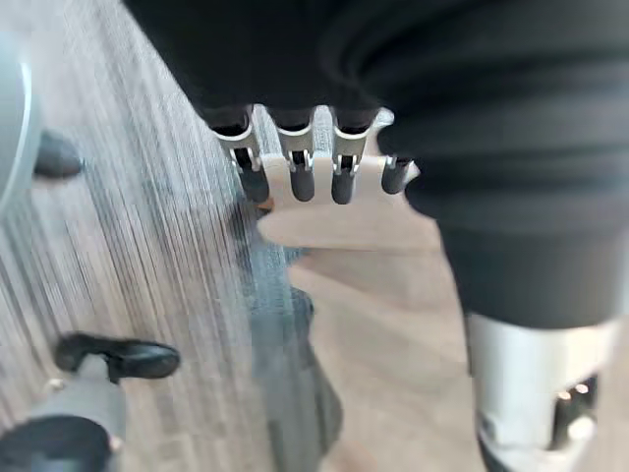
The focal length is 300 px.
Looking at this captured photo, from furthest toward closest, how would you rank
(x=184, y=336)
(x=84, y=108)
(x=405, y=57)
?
1. (x=184, y=336)
2. (x=84, y=108)
3. (x=405, y=57)

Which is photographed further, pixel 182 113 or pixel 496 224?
pixel 182 113

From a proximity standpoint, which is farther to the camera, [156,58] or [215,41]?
[156,58]

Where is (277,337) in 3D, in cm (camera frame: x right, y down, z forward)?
(-10.5, 21.6, 69.4)

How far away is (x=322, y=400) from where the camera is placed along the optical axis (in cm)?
78.6

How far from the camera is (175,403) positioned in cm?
61.3

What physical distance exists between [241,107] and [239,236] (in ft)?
1.763

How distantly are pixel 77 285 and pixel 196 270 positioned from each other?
0.187m

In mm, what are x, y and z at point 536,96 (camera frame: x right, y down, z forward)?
(33, -23, 47)

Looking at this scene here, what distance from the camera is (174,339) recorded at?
0.591 meters

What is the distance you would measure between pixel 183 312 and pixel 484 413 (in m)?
0.598

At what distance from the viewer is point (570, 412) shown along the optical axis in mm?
84

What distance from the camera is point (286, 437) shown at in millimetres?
754

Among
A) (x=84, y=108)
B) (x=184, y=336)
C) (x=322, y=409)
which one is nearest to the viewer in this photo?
(x=84, y=108)

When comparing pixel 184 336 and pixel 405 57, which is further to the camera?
pixel 184 336

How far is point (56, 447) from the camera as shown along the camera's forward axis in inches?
10.49

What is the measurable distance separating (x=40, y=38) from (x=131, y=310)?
1.459ft

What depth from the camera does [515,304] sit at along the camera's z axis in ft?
0.235

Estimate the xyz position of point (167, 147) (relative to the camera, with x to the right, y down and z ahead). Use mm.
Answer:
(-275, -174, 528)

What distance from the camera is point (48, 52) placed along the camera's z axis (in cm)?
43.9

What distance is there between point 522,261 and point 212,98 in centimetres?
8.8

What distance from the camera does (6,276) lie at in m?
0.463

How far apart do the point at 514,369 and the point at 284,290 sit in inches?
24.41
